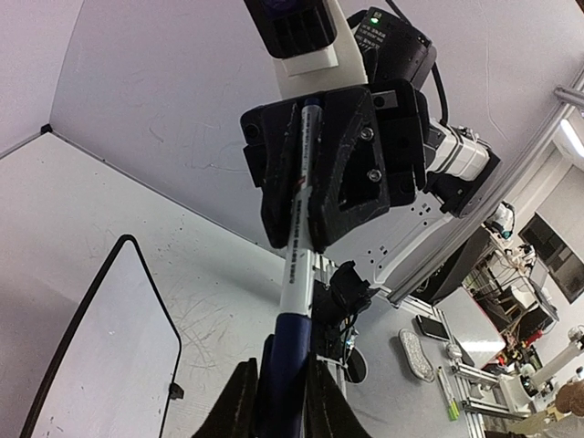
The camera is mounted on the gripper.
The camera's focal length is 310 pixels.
Operator: depth of the surface at [162, 27]
Robot: 51.7 cm.
Operator: The surface at [173, 198] is it farther from camera than the surface at [392, 130]? Yes or no?
Robot: Yes.
Operator: Which of the surface at [47, 330] and the surface at [270, 21] is at the greater distance from the camera?
Robot: The surface at [47, 330].
Operator: What's the camera depth reading for the surface at [521, 382]?
Robot: 72.0 cm.
